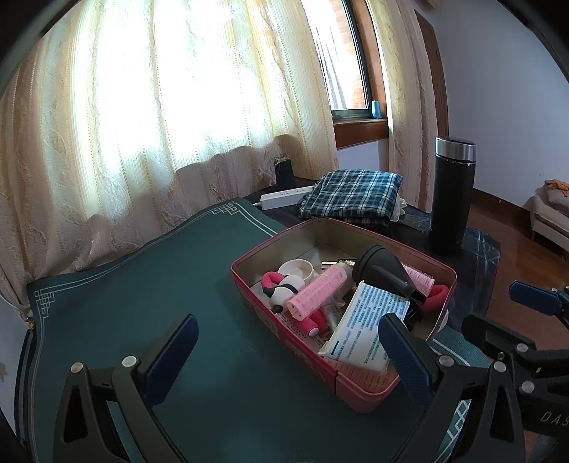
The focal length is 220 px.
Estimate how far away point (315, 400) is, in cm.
18.0
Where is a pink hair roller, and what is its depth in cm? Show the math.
Location: (303, 304)
Endpoints: (310, 283), (325, 300)
Span in pixels = sqrt((325 - 310)^2 + (300 - 283)^2) = 23 px
Physical span ≈ 2.3 cm
Distance = focal length * physical span / span in pixels = 220 * 2.3 / 23 = 22.0 cm
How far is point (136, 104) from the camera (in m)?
0.349
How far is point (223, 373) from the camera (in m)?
0.220
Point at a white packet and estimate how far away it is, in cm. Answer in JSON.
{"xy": [354, 344], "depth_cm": 15.8}
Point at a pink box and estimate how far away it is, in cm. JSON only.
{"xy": [317, 240], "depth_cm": 38.1}
